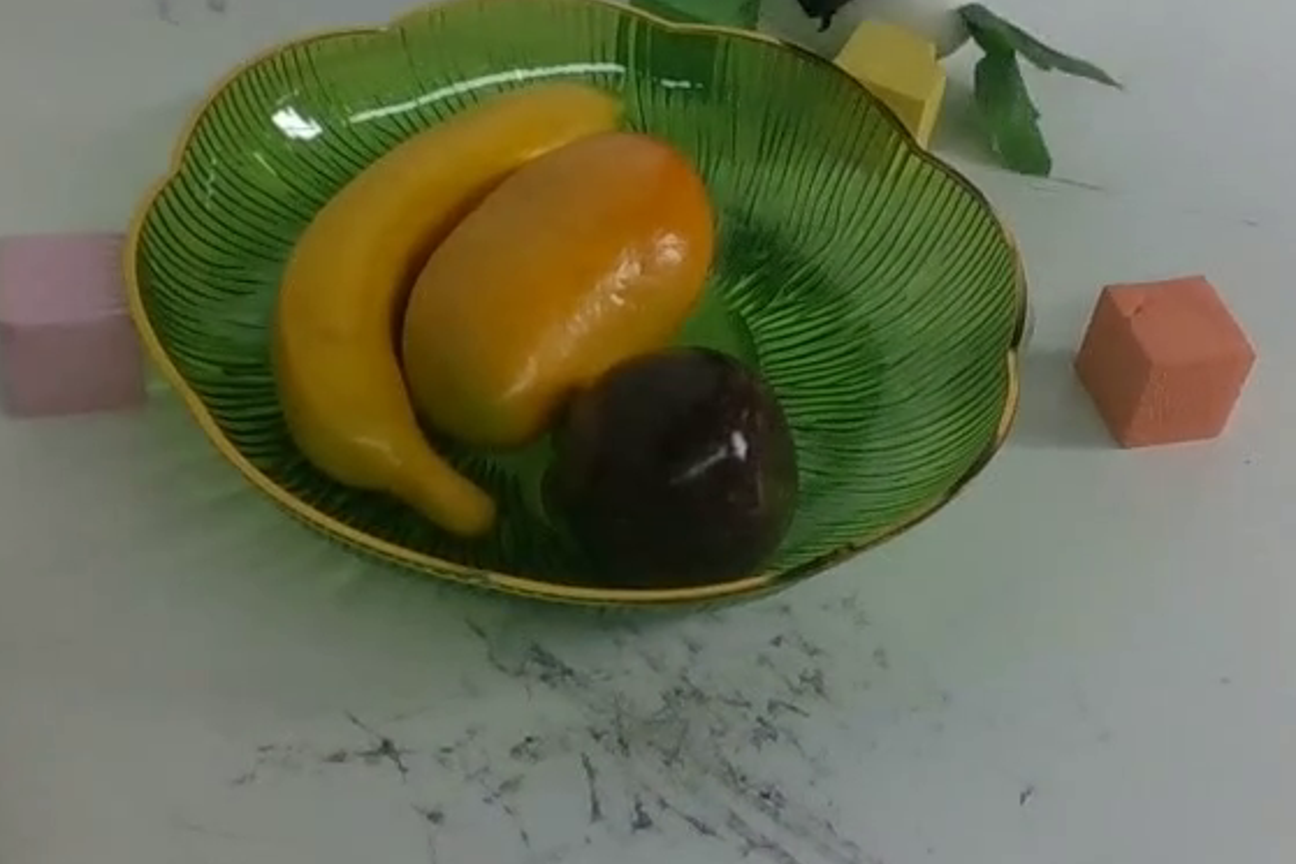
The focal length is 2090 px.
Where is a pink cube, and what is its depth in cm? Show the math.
Location: (59, 272)
Opposite edges: (60, 234), (75, 412)
Size in pixels = sqrt((75 - 60)^2 + (412 - 234)^2) = 179 px
True size: about 4.7 cm
Distance = focal length * true size / size in pixels = 2090 * 4.7 / 179 = 54.9 cm
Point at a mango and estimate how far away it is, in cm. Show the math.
Location: (564, 276)
Opposite edges: (408, 388), (698, 180)
Size in pixels = sqrt((698 - 408)^2 + (388 - 180)^2) = 357 px
True size: about 9.8 cm
Distance = focal length * true size / size in pixels = 2090 * 9.8 / 357 = 57.4 cm
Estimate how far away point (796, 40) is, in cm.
68.3
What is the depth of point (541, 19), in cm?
64.4
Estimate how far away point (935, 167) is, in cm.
62.2
